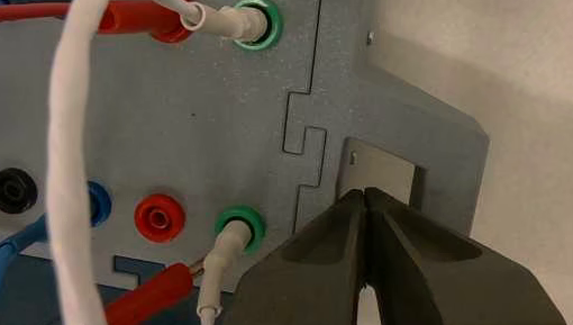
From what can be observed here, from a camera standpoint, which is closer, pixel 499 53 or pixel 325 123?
pixel 325 123

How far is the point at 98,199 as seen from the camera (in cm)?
13.5

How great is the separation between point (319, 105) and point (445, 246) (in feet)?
0.145

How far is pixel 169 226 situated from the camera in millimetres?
134

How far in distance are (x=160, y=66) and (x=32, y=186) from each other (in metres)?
0.054

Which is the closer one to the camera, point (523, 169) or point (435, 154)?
point (435, 154)

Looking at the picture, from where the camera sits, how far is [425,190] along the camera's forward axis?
0.380 ft

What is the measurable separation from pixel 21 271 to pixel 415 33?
0.142 meters

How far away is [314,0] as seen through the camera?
10.6 centimetres

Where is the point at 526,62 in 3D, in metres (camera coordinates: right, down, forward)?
(0.077, -0.032, 0.145)

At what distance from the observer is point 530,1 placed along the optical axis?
0.457ft

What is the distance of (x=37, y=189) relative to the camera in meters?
0.142

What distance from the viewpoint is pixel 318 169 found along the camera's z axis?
0.395 ft

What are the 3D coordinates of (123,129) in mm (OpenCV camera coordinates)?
(-42, -9, 129)

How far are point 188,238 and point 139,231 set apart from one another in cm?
1.3

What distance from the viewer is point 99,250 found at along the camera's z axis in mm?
144

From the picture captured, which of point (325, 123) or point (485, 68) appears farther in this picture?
point (485, 68)

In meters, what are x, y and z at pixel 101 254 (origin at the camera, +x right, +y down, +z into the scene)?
(-0.052, 0.026, 0.145)

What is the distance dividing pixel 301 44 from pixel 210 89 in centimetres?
2.6

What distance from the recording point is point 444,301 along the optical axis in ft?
0.240

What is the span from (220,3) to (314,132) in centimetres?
3.8
